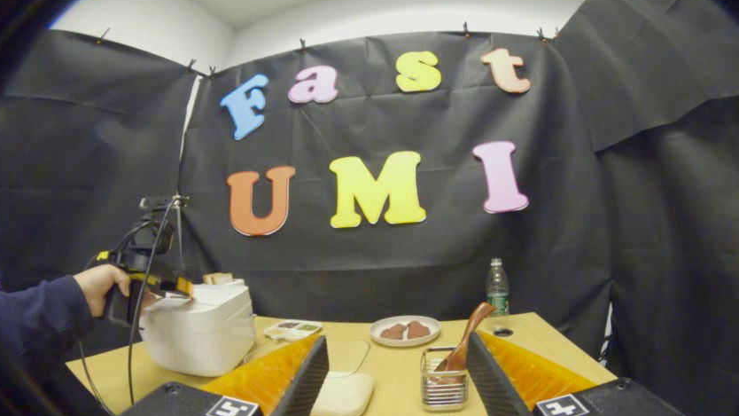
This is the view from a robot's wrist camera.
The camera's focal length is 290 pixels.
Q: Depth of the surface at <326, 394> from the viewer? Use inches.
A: ~15.9 in.
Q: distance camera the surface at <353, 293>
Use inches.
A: ~39.5 in.
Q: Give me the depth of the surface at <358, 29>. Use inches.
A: ~50.9 in.
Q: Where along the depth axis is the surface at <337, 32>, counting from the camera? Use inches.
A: ~50.6 in.
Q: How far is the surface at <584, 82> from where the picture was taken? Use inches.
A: ~33.5 in.
